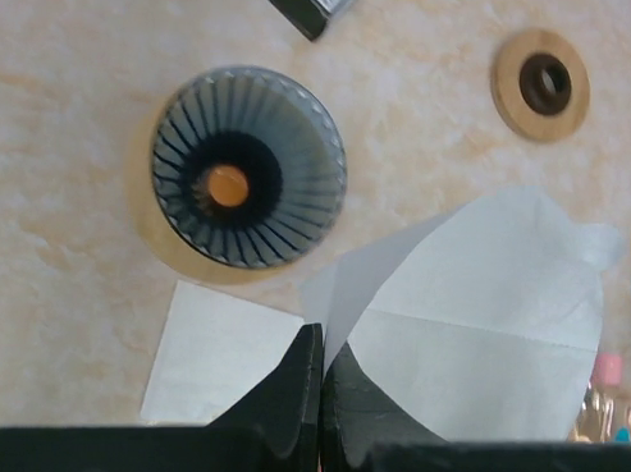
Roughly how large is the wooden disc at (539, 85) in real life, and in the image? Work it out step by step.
Real span ≈ 11.8 cm
Edge pixels: (515, 35), (565, 136)
Span in pixels = sqrt((565 - 515)^2 + (136 - 35)^2) = 113 px
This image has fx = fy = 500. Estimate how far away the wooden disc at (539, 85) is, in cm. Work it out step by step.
Depth = focal length * real span / span in pixels = 500 * 11.8 / 113 = 52.2 cm
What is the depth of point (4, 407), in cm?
37.0
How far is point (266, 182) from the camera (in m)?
0.290
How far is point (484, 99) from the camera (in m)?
0.512
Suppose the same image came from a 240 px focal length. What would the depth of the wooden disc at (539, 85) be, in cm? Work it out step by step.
Depth = focal length * real span / span in pixels = 240 * 11.8 / 113 = 25.1 cm
